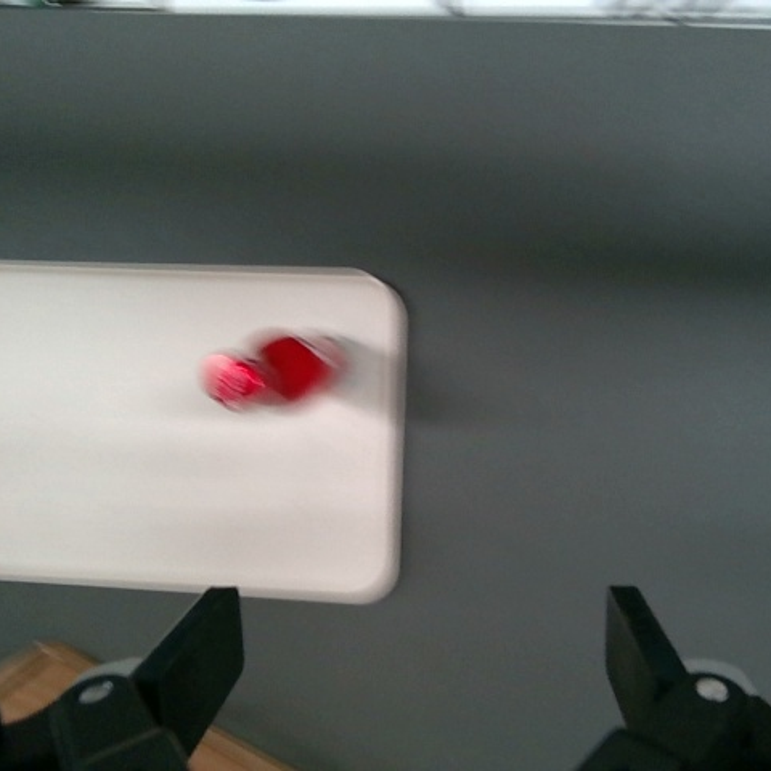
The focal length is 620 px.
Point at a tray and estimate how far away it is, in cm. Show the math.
Location: (95, 466)
Edges: (166, 589), (173, 266)
Apparent size = sqrt((173 - 166)^2 + (589 - 266)^2) = 323 px
Actual size ≈ 26.9 cm
Depth = focal length * actual size / apparent size = 620 * 26.9 / 323 = 51.6 cm
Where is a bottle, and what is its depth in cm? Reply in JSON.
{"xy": [275, 375], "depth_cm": 44.0}
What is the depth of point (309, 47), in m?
0.477
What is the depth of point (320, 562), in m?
0.509
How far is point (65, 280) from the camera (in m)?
0.498
